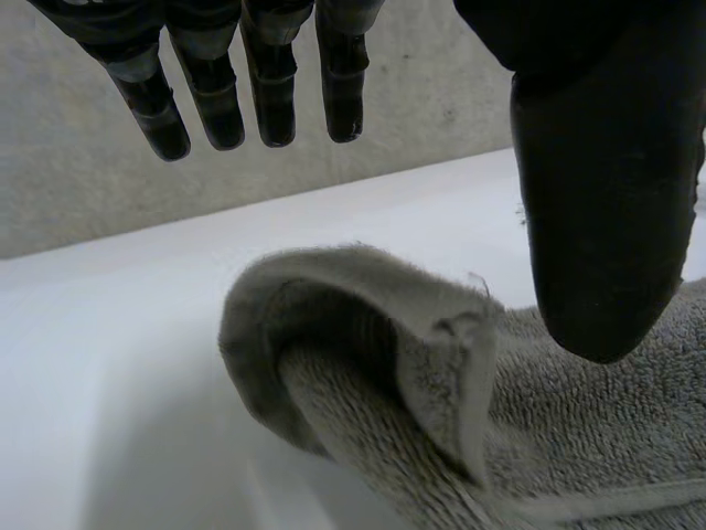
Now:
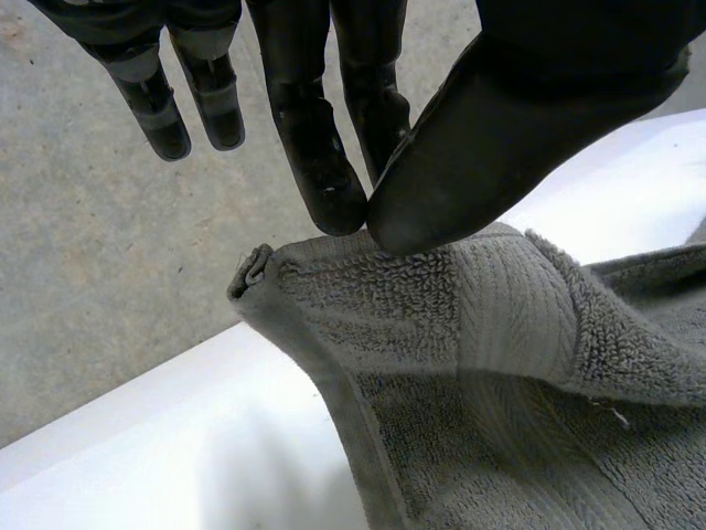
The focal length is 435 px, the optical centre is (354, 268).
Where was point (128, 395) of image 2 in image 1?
[104, 249]
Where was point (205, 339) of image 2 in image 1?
[188, 218]
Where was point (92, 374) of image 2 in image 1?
[69, 221]
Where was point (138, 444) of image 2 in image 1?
[116, 288]
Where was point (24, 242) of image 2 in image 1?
[23, 64]
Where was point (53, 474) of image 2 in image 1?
[28, 296]
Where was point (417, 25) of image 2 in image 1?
out of view
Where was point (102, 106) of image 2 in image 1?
out of view
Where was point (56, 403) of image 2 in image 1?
[28, 240]
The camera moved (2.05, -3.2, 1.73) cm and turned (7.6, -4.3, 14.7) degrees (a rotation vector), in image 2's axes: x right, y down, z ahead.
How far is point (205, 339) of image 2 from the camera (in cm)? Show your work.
Same point in image 1: (188, 218)
Lens distortion: small
Without the rotation = (188, 218) rotated by (-7.6, 4.3, -14.7) degrees = (224, 314)
Parallax in y = 314 − 339 = -25 px
Pixels from centre = 314 − 268 = 46 px
Depth = (focal length × move down − pixels from centre × move ahead) ÷ parallax = (435 × (-3.2) − 46 × 1.73) ÷ (-25) = (-1392 − 79.58) ÷ (-25) = -1471.58 ÷ (-25) = 58.9 cm
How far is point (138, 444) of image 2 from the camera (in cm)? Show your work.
Same point in image 1: (116, 288)
Lens distortion: small
Without the rotation = (116, 288) rotated by (-7.6, 4.3, -14.7) degrees = (171, 399)
Parallax in y = 399 − 444 = -45 px
Pixels from centre = 399 − 268 = 131 px
Depth = (focal length × move down − pixels from centre × move ahead) ÷ parallax = (435 × (-3.2) − 131 × 1.73) ÷ (-45) = (-1392 − 226.63) ÷ (-45) = -1618.63 ÷ (-45) = 36.0 cm
